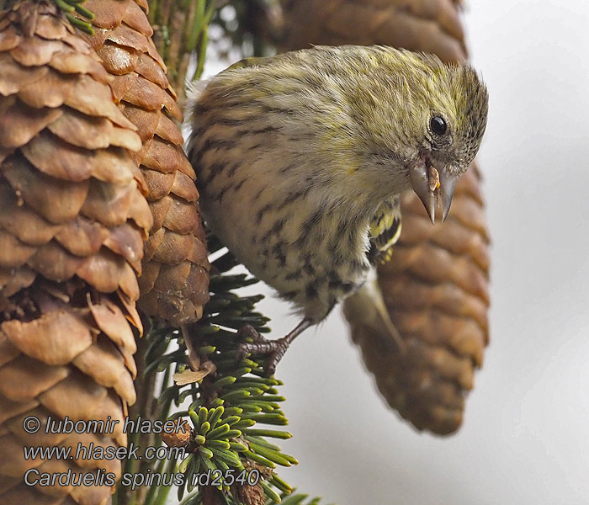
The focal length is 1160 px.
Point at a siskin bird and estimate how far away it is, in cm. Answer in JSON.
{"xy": [328, 162], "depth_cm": 26.4}
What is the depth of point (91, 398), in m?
0.189
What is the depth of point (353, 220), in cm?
27.1
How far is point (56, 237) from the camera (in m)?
0.190
